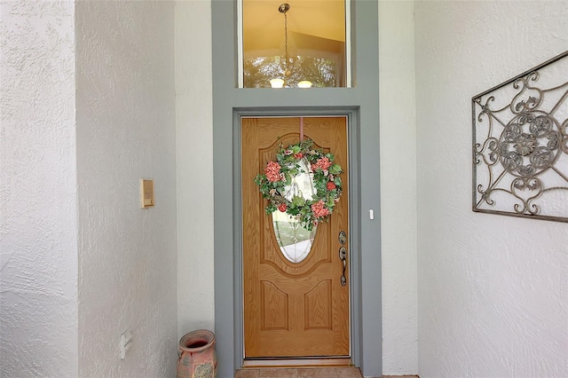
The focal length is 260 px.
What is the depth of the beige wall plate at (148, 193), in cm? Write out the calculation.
Endpoints: (146, 179), (147, 207)
True size ≈ 16.1 cm
Size in the image = √((147 − 146)² + (207 − 179)²) = 28 px
Depth = focal length × true size ÷ size in the image = 260 × 16.1 ÷ 28 = 149.5 cm
